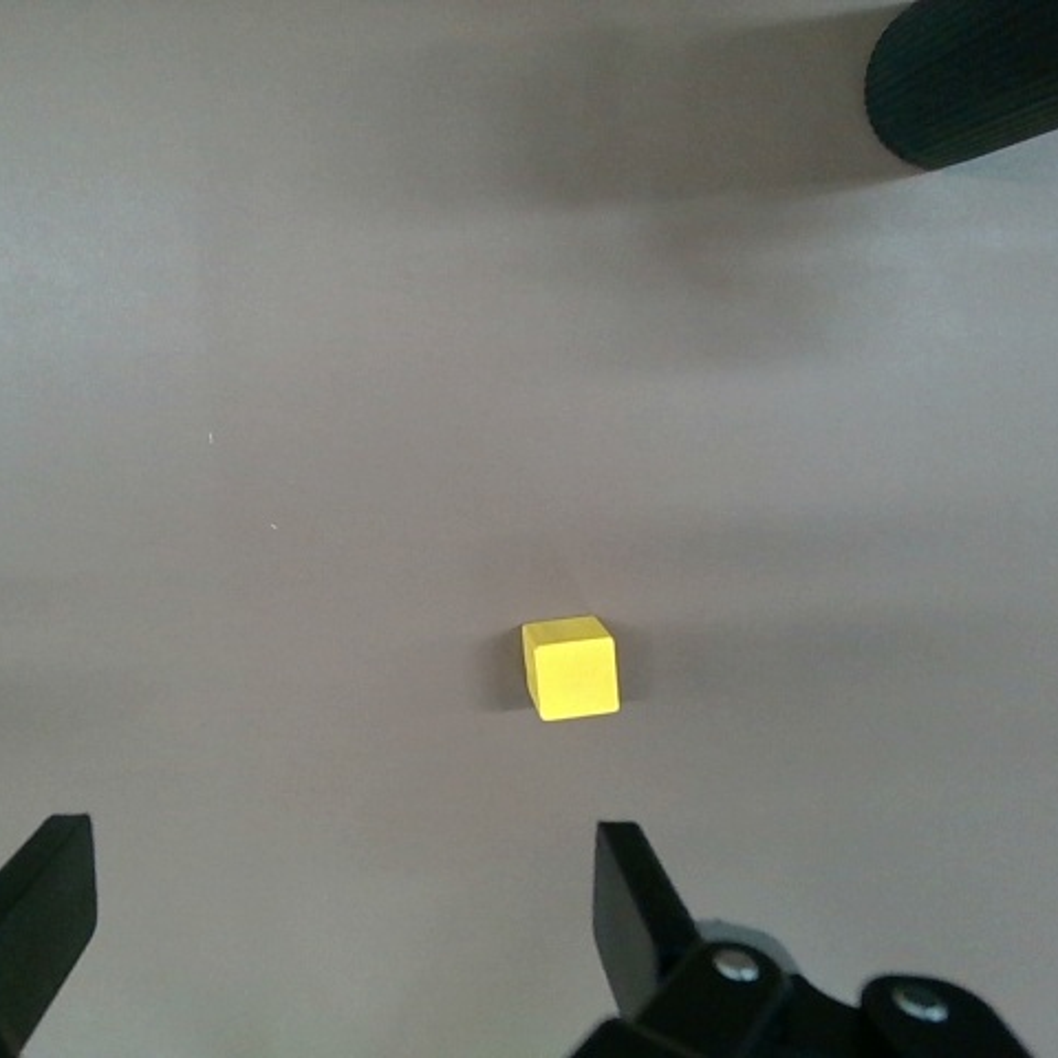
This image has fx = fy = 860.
(1) If I'm looking into the lens and want the dark ribbed cylinder @ 968,78 moved next to the block @ 571,666, do I move it to my right or left?
Solution: right
(2) If the image were rotated 180 degrees, which side of the block @ 571,666 would the dark ribbed cylinder @ 968,78 be on, right or left?
Solution: left
(3) After turning the picture upside down, would the dark ribbed cylinder @ 968,78 end up nearer the bottom edge than the block @ 571,666?
Solution: yes
